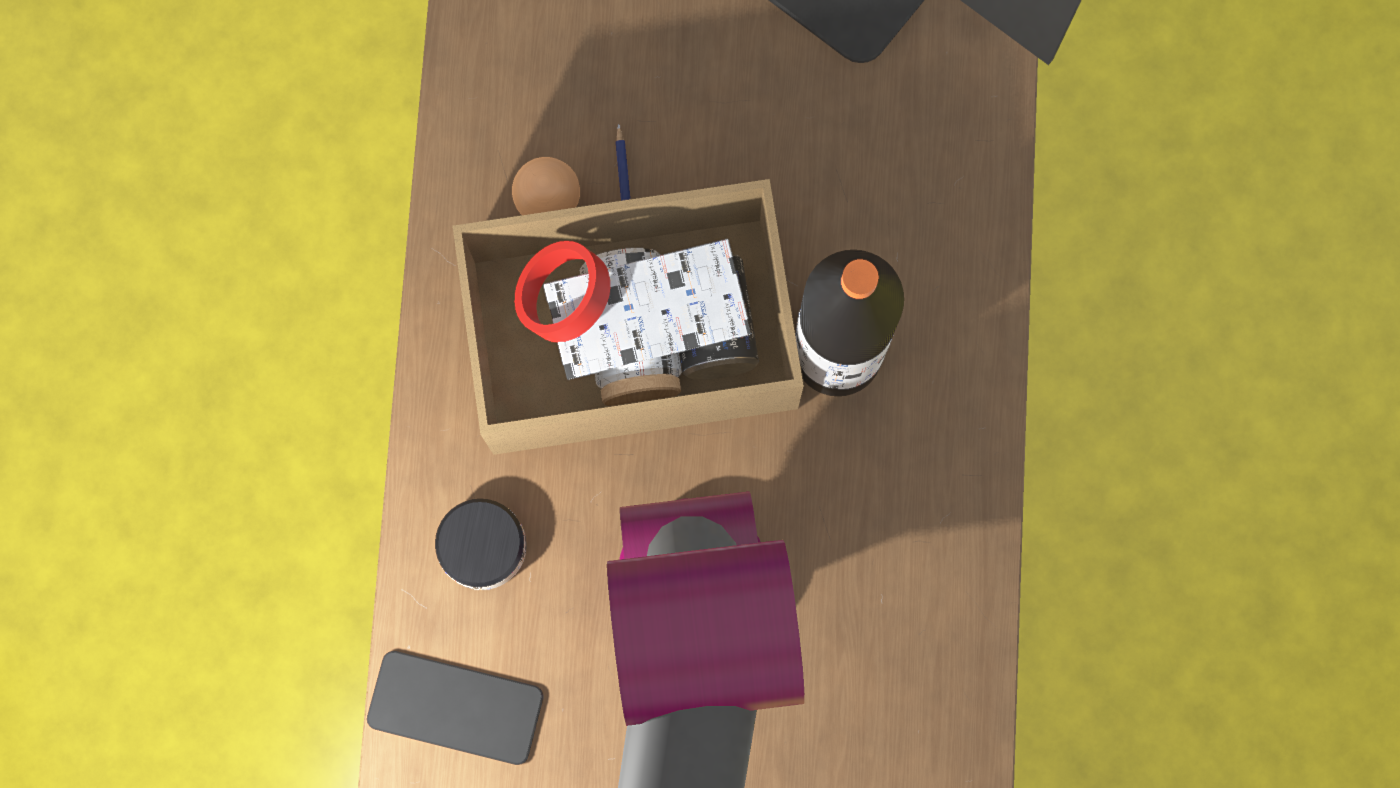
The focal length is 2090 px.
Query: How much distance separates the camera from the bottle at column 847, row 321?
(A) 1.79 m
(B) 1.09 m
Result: A
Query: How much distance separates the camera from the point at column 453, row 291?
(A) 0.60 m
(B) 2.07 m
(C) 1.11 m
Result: B
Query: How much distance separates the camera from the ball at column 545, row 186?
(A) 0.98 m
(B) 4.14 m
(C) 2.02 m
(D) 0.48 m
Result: C
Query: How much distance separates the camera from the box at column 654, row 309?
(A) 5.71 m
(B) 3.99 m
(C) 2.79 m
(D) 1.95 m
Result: D
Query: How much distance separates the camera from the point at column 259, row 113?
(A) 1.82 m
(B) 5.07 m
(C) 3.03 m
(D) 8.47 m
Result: C
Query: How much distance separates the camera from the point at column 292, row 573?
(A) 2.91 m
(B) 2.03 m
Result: A
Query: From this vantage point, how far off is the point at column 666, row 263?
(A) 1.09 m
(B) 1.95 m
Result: B
